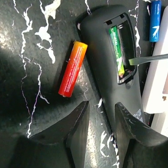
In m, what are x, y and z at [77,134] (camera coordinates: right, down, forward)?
(-0.003, 0.024, 0.085)

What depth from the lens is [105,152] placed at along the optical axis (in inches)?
7.89

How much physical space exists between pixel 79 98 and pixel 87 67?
1.11 inches

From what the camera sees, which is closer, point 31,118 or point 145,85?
point 31,118

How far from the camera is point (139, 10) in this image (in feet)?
0.566

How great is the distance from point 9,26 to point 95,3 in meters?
0.069

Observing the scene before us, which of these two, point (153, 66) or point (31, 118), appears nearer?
point (31, 118)

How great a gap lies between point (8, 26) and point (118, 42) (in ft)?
0.256

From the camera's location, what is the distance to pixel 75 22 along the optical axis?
5.29 inches

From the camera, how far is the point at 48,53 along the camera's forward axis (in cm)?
12.8

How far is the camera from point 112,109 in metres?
0.168

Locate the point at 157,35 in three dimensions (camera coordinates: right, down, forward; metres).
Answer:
(0.082, -0.054, 0.186)

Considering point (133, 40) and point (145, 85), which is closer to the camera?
point (133, 40)

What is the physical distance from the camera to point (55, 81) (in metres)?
0.138

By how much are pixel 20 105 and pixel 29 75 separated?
22mm

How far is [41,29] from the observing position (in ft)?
0.398

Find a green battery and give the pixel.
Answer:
(116, 48)

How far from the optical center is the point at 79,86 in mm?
153
